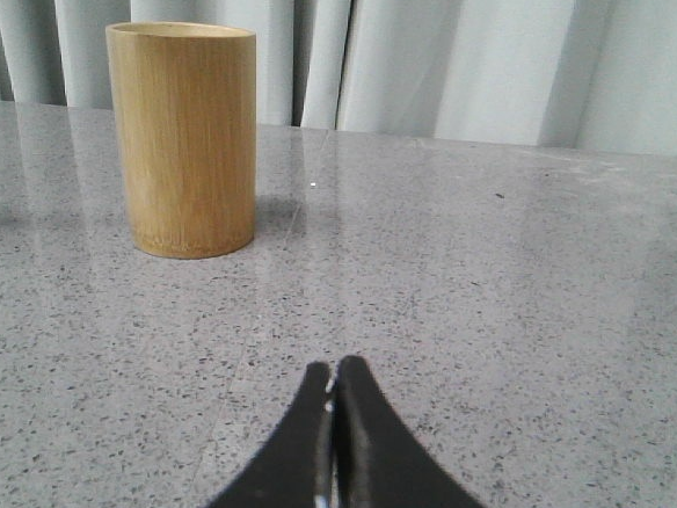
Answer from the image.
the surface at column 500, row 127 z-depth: 0.676 m
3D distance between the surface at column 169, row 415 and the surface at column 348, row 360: 0.139 m
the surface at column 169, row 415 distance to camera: 0.227 m
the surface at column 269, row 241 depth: 0.378 m
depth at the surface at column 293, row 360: 0.265 m
